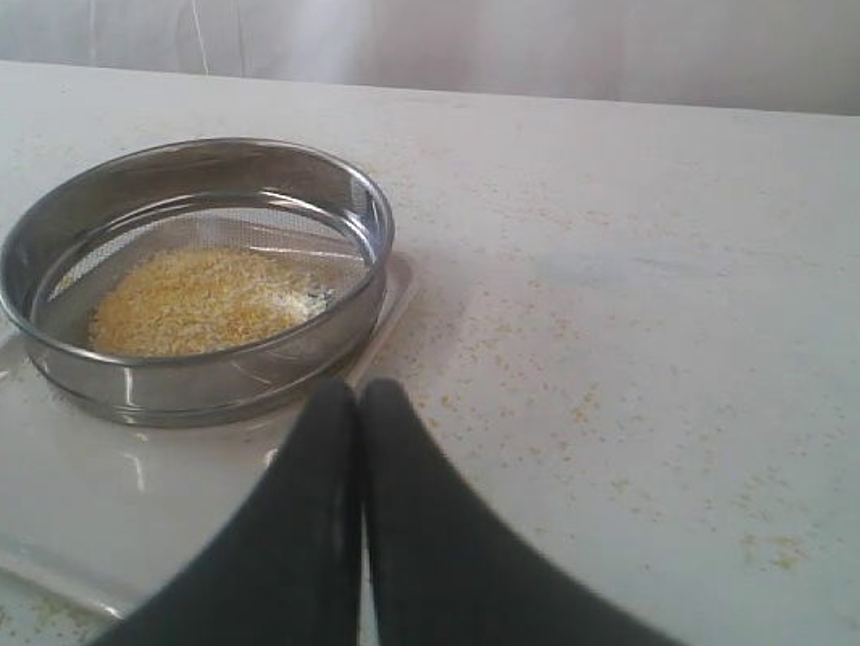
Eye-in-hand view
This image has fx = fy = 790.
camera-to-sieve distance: 505 mm
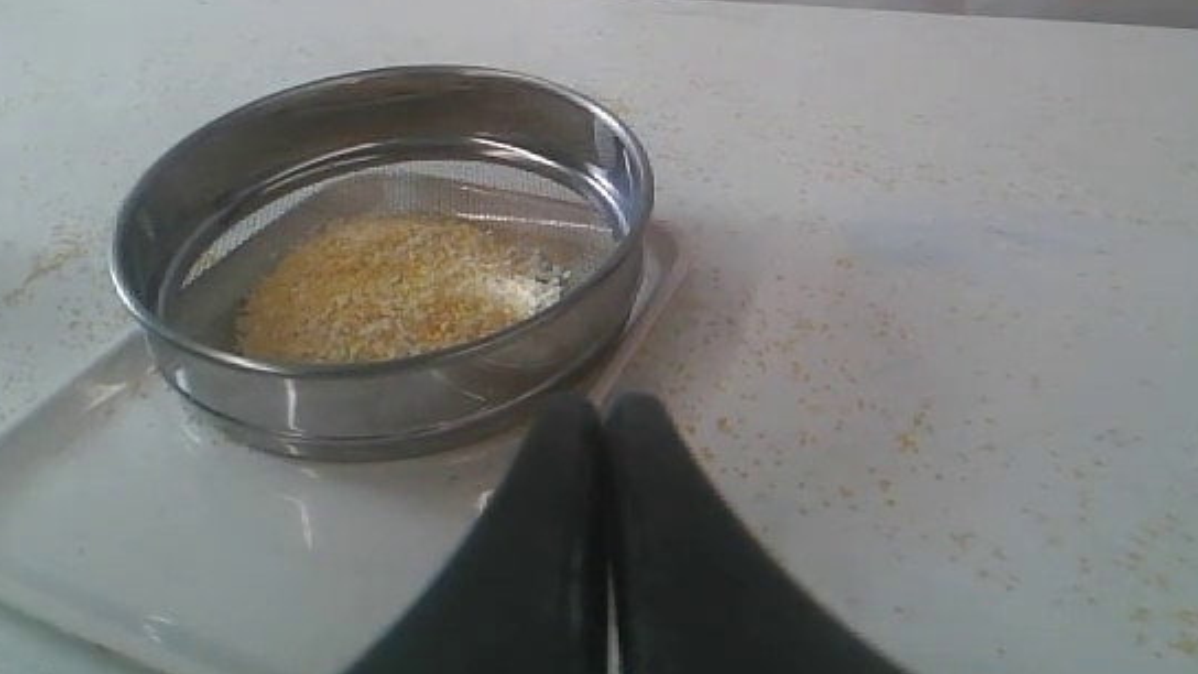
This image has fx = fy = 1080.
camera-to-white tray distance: 336 mm
